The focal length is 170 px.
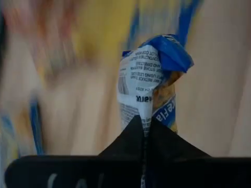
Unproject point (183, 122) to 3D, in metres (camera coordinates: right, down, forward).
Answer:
(0.097, 0.048, 0.280)

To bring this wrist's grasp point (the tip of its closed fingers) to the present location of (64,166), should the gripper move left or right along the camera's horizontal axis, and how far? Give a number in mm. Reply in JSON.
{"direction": "left", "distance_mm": 25}

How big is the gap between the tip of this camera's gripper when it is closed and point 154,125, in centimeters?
2.0

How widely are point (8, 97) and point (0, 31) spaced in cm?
17.0

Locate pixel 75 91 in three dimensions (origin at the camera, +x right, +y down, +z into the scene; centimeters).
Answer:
(-10.4, -0.6, 35.3)

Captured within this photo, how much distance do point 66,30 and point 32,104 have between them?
178mm

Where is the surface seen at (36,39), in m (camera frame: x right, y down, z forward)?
(-0.193, -0.119, 0.373)

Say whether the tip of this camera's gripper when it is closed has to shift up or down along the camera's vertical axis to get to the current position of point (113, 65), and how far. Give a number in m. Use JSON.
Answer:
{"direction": "up", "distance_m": 0.076}

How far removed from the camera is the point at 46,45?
359 mm

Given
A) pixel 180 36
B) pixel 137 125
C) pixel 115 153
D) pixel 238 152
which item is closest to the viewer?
pixel 115 153

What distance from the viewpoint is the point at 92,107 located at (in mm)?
335

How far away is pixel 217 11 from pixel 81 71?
0.901 ft

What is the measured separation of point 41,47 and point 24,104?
0.442ft

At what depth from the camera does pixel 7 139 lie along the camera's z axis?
39.0 centimetres

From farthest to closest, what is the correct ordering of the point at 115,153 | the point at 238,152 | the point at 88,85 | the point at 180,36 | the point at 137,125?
the point at 88,85 → the point at 180,36 → the point at 238,152 → the point at 137,125 → the point at 115,153

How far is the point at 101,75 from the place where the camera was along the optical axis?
34.0 cm

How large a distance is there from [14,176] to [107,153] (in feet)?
0.102

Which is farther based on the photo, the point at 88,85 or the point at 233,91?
the point at 88,85

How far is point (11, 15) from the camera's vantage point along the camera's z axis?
0.385m

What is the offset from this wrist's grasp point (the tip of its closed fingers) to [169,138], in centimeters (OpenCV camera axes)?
(0.6, -0.1, -3.6)

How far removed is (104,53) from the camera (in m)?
0.342

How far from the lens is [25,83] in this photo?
39.6 cm

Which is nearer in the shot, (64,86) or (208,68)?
(208,68)

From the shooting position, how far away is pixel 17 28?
391 millimetres

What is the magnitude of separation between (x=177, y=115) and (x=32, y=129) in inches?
12.07

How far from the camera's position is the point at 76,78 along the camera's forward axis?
0.356 metres

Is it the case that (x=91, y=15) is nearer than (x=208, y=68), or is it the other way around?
(x=208, y=68)
